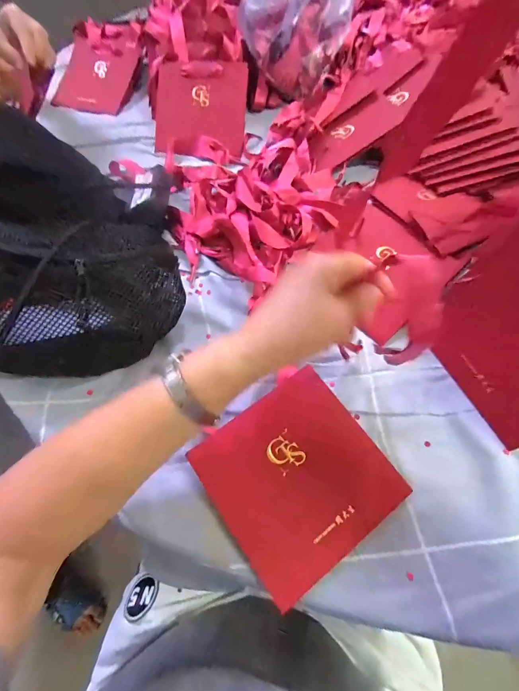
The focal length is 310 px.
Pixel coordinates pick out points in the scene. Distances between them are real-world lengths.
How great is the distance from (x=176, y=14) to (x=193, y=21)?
0.026m

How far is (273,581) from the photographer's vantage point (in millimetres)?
244

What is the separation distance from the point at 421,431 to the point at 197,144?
50.1cm

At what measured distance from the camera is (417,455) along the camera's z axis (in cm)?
28.7

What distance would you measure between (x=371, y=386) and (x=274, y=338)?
0.157 m

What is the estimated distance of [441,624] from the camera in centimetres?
23.3

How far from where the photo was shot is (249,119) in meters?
0.525

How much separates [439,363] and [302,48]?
1.717 feet

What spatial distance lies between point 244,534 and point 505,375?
10.35 inches

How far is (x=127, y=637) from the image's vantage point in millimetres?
350

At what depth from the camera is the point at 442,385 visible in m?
0.313

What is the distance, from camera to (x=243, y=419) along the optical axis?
28.3 centimetres

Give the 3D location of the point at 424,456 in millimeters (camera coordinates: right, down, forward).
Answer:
(150, 102, 287)

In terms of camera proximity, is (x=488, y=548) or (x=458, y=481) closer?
(x=488, y=548)

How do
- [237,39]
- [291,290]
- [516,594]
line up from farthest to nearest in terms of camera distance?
[237,39] > [516,594] > [291,290]

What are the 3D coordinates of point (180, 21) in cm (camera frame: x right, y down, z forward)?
(-12.5, -51.2, 49.6)

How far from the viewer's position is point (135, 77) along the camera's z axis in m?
0.579

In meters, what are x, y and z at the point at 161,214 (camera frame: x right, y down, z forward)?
(-0.123, -0.165, 0.394)

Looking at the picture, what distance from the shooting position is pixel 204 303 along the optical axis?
0.366m

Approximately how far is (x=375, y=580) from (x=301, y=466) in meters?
0.101

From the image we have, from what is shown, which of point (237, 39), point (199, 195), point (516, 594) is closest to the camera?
point (516, 594)

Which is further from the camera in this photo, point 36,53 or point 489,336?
point 36,53

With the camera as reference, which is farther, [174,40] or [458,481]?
[174,40]
